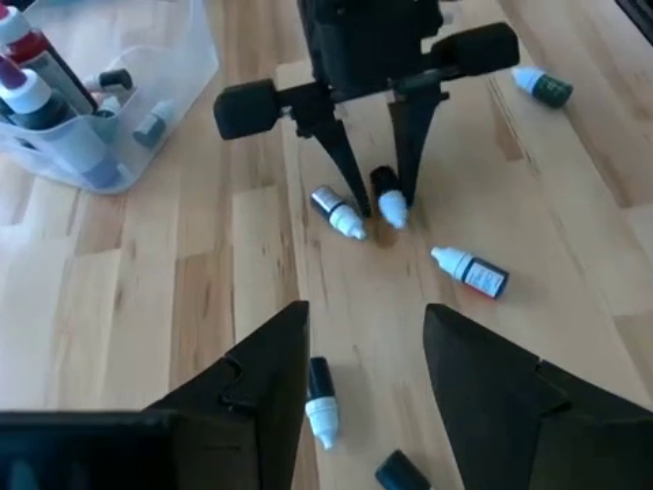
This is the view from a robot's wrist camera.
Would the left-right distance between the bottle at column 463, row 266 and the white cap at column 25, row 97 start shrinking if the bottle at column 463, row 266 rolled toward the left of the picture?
yes
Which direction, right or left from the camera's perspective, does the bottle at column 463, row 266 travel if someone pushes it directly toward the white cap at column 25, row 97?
left
